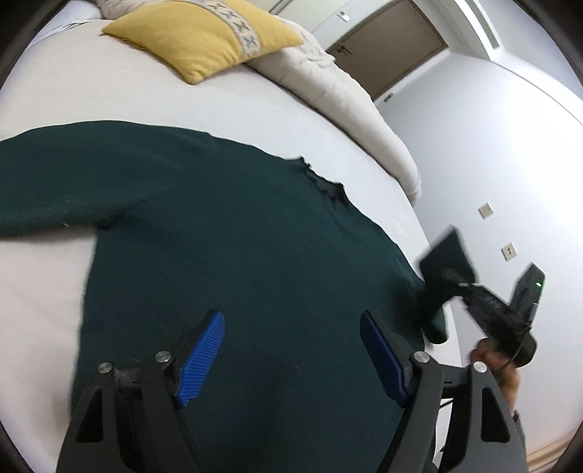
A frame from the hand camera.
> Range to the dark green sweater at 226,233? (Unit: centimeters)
17.5 cm
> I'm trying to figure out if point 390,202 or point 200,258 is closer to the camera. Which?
point 200,258
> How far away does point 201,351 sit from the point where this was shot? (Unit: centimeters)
7.9 cm
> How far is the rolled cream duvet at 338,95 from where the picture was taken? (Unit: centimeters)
54.6 cm
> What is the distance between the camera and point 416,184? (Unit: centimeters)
80.7 cm
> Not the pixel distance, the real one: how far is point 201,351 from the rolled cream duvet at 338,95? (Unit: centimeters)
71.6 cm
